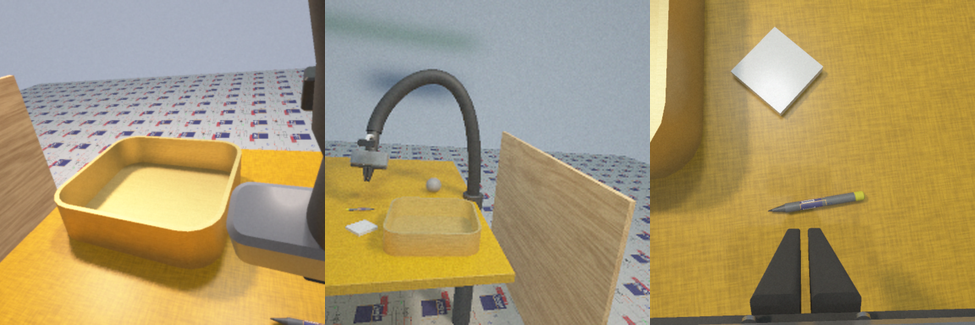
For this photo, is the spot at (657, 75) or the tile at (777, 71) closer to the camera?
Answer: The spot at (657, 75), I think.
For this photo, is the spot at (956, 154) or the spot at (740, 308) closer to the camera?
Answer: The spot at (740, 308), I think.
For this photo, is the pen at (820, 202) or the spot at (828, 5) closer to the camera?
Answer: The pen at (820, 202), I think.
